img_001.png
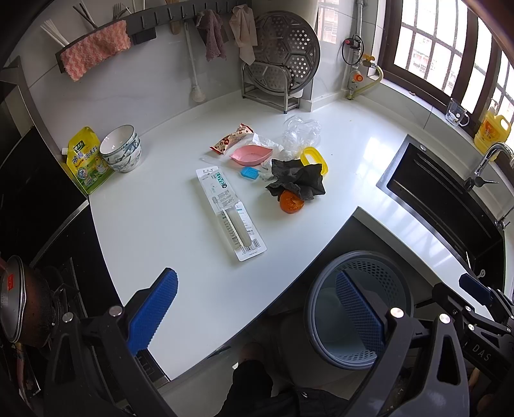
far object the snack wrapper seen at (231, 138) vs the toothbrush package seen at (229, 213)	The snack wrapper.
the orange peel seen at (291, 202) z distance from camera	14.0 in.
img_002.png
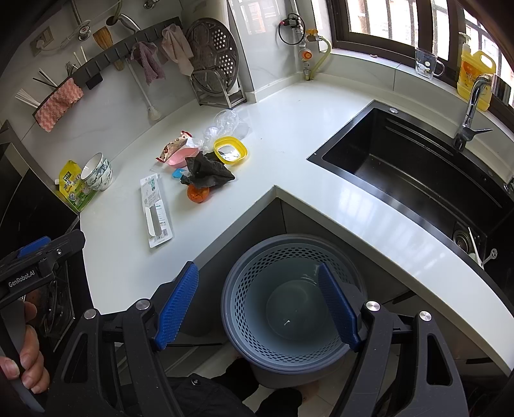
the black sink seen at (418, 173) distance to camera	20.0 in.
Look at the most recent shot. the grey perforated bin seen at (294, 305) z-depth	19.8 in.
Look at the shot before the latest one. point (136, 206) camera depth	15.8 in.
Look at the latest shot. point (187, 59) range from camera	19.5 in.
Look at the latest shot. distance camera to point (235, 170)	16.8 in.
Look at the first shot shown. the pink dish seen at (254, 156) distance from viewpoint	18.4 in.
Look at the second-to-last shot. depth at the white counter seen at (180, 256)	13.0 in.
